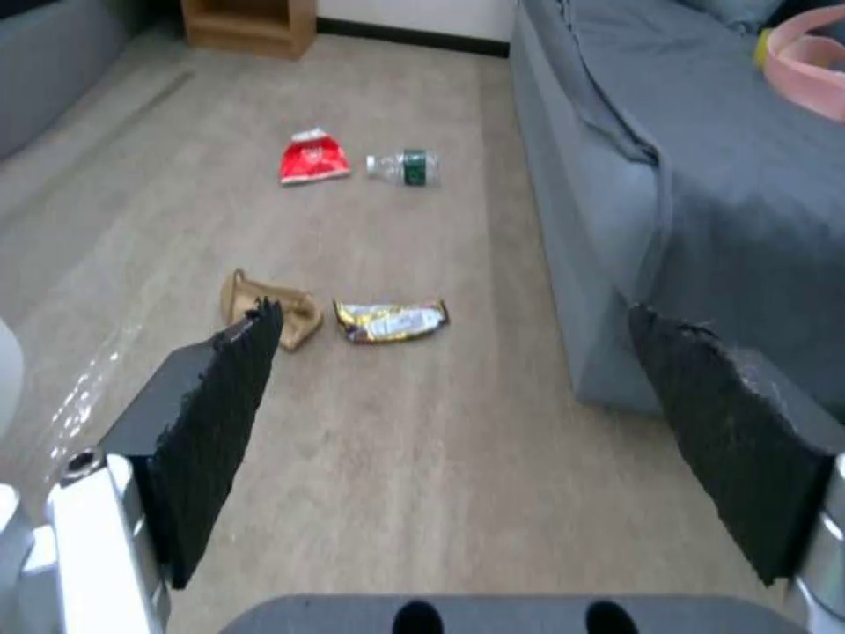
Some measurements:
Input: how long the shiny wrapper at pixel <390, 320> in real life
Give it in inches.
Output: 7.5 inches.
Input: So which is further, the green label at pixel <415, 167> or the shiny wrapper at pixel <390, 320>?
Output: The green label.
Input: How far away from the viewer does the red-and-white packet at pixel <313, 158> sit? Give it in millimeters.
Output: 1037 millimeters.
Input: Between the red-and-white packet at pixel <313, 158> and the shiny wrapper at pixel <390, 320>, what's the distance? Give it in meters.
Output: 0.464 meters.
